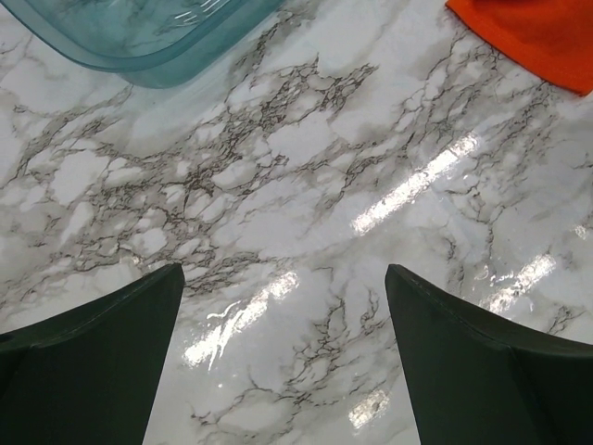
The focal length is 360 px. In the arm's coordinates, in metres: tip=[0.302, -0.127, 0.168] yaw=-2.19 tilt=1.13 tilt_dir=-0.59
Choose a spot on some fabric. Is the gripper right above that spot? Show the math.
Fabric: pixel (547, 34)
Where the gripper would land: (301, 297)
Offset right in the picture ≈ 0.223 m
Offset up in the picture ≈ 0.230 m
Picture right, in the arm's axes = (cos(yaw), sin(yaw)) = (cos(-2.19), sin(-2.19)) = (-0.580, -0.814)
Picture up, in the arm's axes = (-sin(yaw), cos(yaw)) = (0.814, -0.580)
Move = offset right × picture right + offset up × picture up = 0.223 × (-0.580, -0.814) + 0.230 × (0.814, -0.580) = (0.058, -0.315) m
New position = tip + move = (0.302, -0.127) + (0.058, -0.315) = (0.360, -0.442) m
Distance to move = √(0.058² + (-0.315)²) = 0.320 m
Lined up (within 0.02 m)? 0.320 ≥ 0.02, so no
